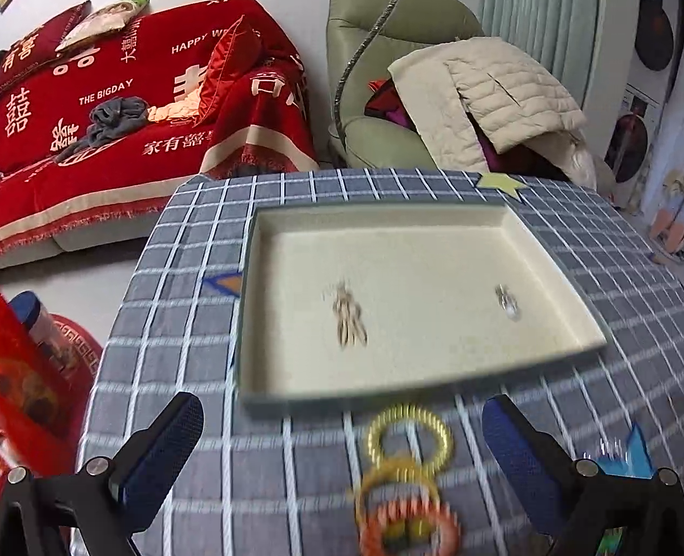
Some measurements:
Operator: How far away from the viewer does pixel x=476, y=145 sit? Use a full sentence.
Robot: From where the picture was taken, pixel x=476, y=145 is about 649 millimetres away.
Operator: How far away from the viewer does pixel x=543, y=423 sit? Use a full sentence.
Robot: From where the picture was taken, pixel x=543, y=423 is about 194 millimetres away.
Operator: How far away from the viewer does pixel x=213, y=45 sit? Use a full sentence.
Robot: From where the picture was taken, pixel x=213, y=45 is about 1120 millimetres away.
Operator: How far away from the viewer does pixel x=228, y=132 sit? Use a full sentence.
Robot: From where the picture was taken, pixel x=228, y=132 is about 808 millimetres away.
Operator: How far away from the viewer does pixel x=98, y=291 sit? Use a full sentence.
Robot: From where the picture was taken, pixel x=98, y=291 is about 1026 millimetres away.
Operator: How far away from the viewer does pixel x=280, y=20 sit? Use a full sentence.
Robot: From where the picture was taken, pixel x=280, y=20 is about 1232 millimetres away.
